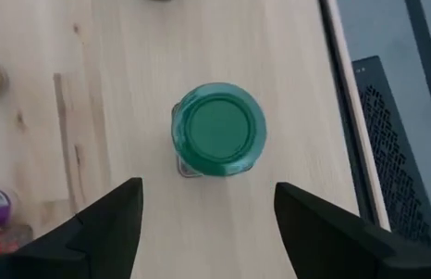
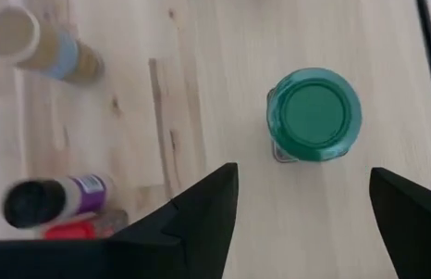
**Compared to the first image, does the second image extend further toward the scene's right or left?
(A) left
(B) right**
A

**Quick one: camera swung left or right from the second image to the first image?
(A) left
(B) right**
B

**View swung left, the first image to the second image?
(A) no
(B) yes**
B

